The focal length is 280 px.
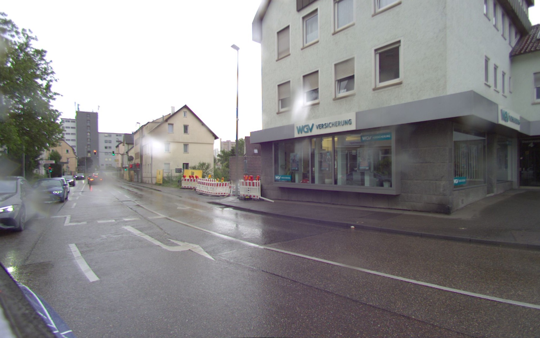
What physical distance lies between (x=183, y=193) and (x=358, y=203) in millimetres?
17157

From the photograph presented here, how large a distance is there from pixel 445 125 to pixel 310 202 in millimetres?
6444

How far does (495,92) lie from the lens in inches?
482

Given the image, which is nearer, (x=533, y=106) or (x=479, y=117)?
(x=479, y=117)

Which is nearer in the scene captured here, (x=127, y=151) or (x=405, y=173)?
(x=405, y=173)

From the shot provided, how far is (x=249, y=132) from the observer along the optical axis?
15929mm

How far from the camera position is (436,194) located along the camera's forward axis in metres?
9.01

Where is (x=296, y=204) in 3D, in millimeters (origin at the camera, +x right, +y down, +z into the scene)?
(1432, 1663, 13202)

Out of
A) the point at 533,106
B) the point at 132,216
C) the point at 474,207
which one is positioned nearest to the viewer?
the point at 474,207

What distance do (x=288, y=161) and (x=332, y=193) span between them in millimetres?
5356

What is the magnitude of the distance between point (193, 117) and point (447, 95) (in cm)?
3974

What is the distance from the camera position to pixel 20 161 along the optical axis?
1232 inches

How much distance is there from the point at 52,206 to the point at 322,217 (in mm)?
14319

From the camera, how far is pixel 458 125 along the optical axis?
9.50m

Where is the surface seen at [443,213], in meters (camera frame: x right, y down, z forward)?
(5.60, 1.41, 8.84)

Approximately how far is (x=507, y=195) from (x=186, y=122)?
129 feet

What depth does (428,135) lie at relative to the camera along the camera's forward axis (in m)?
9.14

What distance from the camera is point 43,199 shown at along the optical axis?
15.9m

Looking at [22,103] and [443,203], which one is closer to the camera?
[443,203]

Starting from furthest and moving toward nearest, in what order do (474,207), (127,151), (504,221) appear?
(127,151) > (474,207) > (504,221)

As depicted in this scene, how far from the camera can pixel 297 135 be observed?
1301 centimetres

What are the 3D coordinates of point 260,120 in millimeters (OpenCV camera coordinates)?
(-283, -2623, 16000)

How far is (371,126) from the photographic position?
10136 millimetres
